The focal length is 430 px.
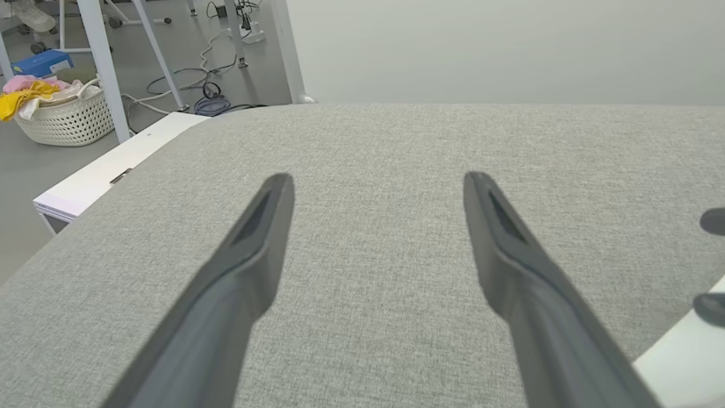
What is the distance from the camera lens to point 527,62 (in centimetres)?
59.8

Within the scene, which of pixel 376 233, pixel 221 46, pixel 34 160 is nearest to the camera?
pixel 376 233

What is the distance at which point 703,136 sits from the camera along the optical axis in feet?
1.030

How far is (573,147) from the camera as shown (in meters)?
0.319

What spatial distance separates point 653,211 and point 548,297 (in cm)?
23.1

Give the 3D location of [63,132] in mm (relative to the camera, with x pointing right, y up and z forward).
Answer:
(-850, 204, 1183)

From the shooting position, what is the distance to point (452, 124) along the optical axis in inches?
14.77

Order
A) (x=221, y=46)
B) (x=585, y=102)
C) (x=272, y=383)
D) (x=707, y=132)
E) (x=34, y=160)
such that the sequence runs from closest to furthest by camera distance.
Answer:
(x=272, y=383)
(x=707, y=132)
(x=585, y=102)
(x=34, y=160)
(x=221, y=46)

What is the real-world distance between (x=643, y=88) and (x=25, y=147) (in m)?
1.632

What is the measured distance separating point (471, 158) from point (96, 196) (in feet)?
2.164

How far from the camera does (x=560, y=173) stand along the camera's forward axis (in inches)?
11.53

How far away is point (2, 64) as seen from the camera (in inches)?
55.70

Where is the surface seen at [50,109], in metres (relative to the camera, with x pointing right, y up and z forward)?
(-0.854, 0.258, 1.129)

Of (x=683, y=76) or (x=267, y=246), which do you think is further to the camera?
(x=683, y=76)

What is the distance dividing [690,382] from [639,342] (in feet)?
0.075

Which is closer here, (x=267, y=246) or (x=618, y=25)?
(x=267, y=246)

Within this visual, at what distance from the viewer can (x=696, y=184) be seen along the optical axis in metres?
0.268

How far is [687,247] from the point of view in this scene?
0.230 metres

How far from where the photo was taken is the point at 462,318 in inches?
8.66

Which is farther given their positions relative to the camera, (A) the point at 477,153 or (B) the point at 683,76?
(B) the point at 683,76

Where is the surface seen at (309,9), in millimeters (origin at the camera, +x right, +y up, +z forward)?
(-81, 300, 629)

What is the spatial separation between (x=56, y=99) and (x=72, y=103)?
3.9cm

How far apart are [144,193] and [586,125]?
0.375 m
